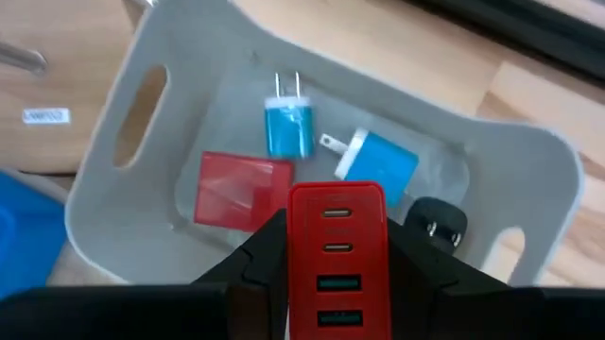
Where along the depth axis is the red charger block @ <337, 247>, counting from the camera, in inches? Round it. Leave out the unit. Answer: 3
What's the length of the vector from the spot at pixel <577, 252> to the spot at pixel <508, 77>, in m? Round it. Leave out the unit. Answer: 0.12
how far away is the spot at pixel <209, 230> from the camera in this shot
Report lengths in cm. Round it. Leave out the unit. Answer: 21
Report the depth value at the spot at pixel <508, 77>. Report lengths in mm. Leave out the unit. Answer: 192
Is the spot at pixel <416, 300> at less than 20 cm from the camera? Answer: yes
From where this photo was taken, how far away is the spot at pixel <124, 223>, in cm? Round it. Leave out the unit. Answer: 17
